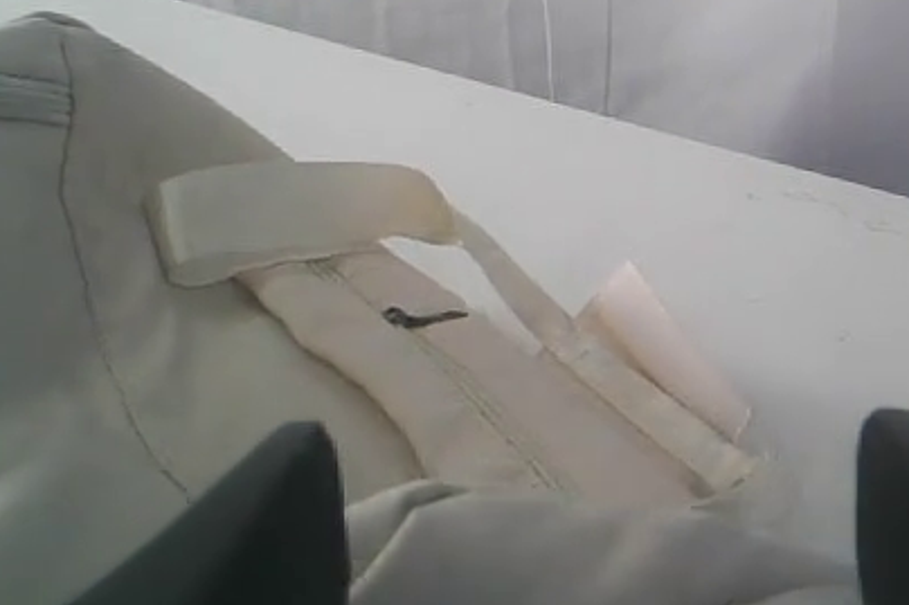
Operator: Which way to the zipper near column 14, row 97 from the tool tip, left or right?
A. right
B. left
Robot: B
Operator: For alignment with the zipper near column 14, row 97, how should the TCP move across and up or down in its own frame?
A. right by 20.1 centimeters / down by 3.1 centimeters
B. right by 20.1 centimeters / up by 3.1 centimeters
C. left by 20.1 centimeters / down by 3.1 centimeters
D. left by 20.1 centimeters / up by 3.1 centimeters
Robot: C
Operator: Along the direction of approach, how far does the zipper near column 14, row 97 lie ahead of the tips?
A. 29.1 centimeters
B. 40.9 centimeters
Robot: A
